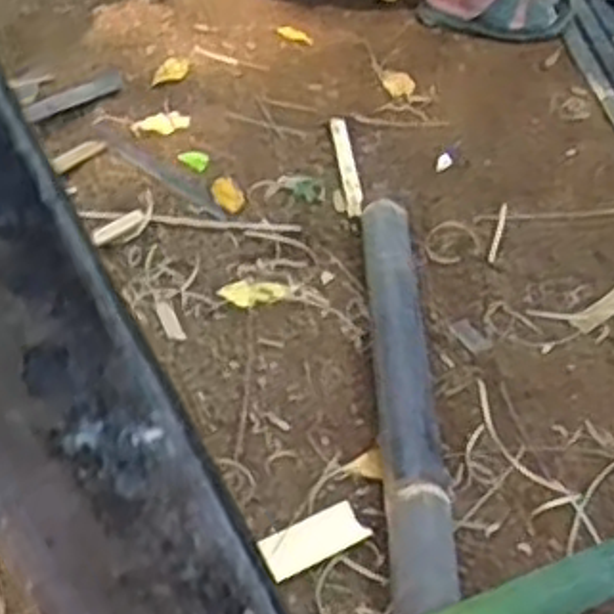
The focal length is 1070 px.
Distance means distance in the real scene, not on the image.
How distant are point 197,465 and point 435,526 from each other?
89.0 cm

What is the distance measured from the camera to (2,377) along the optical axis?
0.463 feet

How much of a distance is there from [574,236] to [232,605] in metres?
1.387

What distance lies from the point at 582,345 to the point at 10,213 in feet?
3.989

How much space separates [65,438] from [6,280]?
0.96 inches

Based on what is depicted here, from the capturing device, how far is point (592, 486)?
3.671ft

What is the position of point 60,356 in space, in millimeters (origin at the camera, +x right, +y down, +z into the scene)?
(-32, 6, 138)

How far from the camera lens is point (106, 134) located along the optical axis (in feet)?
4.879

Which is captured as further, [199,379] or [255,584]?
[199,379]

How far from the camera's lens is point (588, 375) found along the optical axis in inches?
50.31

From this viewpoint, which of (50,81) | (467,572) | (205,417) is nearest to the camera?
(467,572)

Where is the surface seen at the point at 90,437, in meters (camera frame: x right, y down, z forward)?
(-0.029, 0.018, 0.144)

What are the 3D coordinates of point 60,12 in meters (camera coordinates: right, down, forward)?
(-0.438, -0.523, 1.870)

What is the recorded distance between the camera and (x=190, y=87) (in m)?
1.701

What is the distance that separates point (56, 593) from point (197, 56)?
1.714 metres

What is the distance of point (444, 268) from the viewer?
1.398m

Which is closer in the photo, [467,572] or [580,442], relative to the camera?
[467,572]

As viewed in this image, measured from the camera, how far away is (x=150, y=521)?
151 mm

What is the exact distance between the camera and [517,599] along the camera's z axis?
0.891 m

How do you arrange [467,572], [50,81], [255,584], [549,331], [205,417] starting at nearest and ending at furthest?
[255,584], [467,572], [205,417], [549,331], [50,81]

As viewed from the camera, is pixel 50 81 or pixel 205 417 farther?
pixel 50 81

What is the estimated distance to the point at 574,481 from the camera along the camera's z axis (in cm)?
115.2

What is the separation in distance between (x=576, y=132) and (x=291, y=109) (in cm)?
46.4
